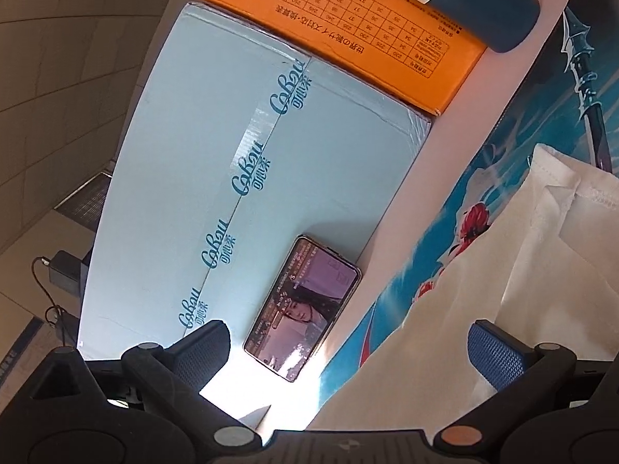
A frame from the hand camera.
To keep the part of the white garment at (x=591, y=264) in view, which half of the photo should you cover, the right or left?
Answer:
left
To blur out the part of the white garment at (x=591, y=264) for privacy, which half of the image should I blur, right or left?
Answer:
right
